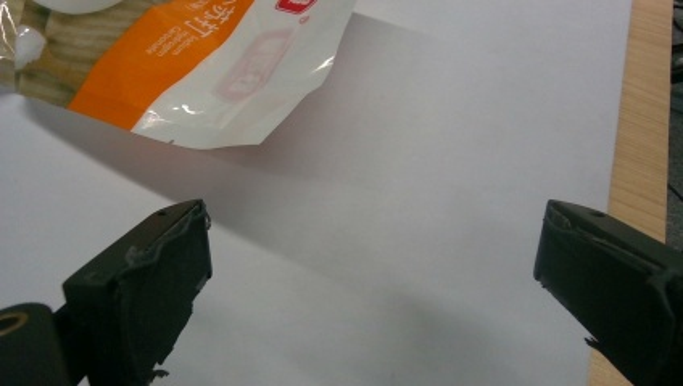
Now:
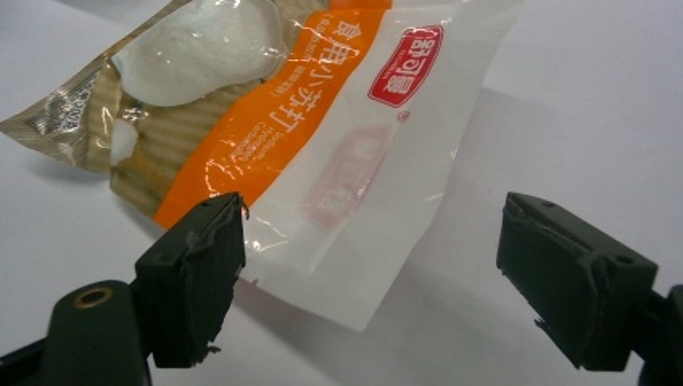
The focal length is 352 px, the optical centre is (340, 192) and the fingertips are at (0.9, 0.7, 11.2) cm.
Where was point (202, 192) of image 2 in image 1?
[118, 82]
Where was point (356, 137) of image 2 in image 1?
[264, 38]
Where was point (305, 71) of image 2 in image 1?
out of view
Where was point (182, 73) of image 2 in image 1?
out of view
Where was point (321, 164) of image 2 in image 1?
[233, 60]
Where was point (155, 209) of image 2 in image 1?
[69, 100]
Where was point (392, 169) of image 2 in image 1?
[292, 56]
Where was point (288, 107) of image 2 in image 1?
[203, 19]
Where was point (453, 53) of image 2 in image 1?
out of view
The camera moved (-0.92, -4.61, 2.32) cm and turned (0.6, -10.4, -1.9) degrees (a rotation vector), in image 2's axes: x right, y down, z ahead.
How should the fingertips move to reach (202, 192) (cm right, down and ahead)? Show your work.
In image 1: (118, 82)
Lens distortion: small
Corrected for the turn = (118, 82) rotated by (-0.6, 10.4, 1.9) degrees = (203, 90)
Parallax in y = 90 − 192 = -102 px
Pixels from centre = 90 − 192 = -102 px
Depth = (focal length × move down − pixels from centre × move ahead) / parallax = (352 × (-4.61) − (-102) × 2.32) / (-102) = (-1622.72 − (-236.64)) / (-102) = -1386.08 / (-102) = 13.6 cm
Right of the camera = (x − centre x) × depth / focal length = (202 − 340) × 13.6 / 352 = -5.3 cm
Down from the camera = (y − centre y) × depth / focal length = (192 − 192) × 13.6 / 352 = 0.0 cm
Offset = (right, down, depth) − fingertips = (-5.3, 0.0, 13.6) − (0.9, 0.7, 11.2) = (-6.2, -0.7, 2.4) cm
Would closing now pinch that exact spot? no
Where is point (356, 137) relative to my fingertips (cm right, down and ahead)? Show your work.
In image 1: (264, 38)
Lens distortion: small
Corrected for the turn = (264, 38) rotated by (-0.6, 10.4, 1.9) degrees = (334, 44)
Parallax in y = 44 − 137 = -93 px
Pixels from centre = 44 − 192 = -148 px
Depth = (focal length × move down − pixels from centre × move ahead) / parallax = (352 × (-4.61) − (-148) × 2.32) / (-93) = (-1622.72 − (-343.36)) / (-93) = -1279.36 / (-93) = 13.8 cm
Right of the camera = (x − centre x) × depth / focal length = (356 − 340) × 13.8 / 352 = 0.6 cm
Down from the camera = (y − centre y) × depth / focal length = (137 − 192) × 13.8 / 352 = -2.2 cm
Offset = (right, down, depth) − fingertips = (0.6, -2.2, 13.8) − (0.9, 0.7, 11.2) = (-0.3, -2.9, 2.6) cm
Would closing now pinch that exact spot? no
